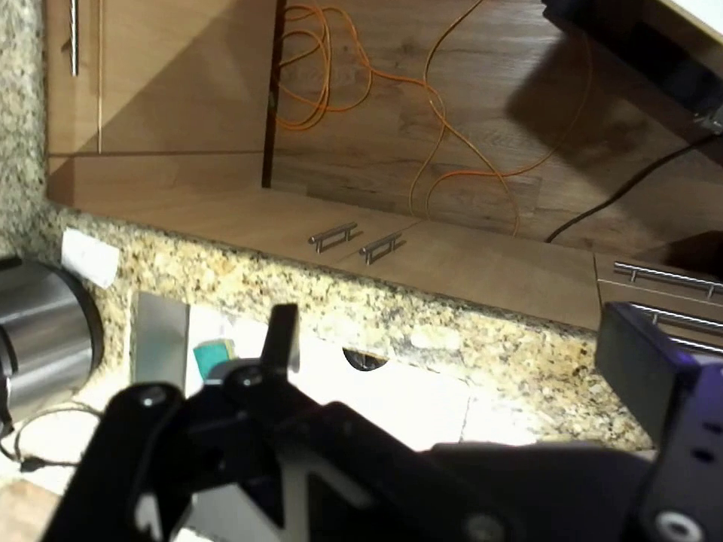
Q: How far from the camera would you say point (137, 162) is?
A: Approximately 1.103 m.
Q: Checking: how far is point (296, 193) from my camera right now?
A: Approximately 1.671 m.
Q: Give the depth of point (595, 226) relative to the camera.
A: Approximately 1.394 m.
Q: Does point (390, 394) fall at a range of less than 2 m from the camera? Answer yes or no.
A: Yes.
